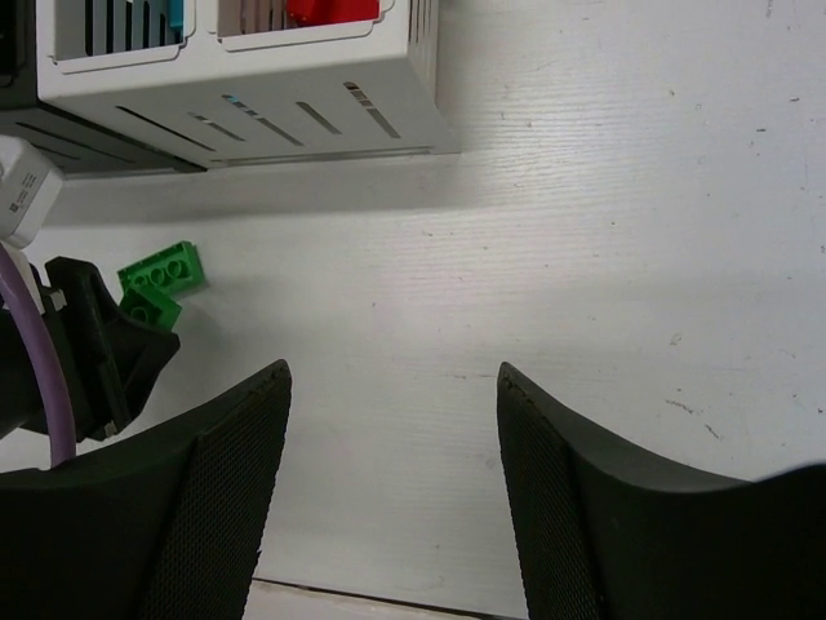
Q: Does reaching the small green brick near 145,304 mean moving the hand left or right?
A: Left.
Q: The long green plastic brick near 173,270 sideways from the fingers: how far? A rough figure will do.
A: Left: 17 cm.
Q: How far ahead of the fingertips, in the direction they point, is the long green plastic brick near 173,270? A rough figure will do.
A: 18 cm.
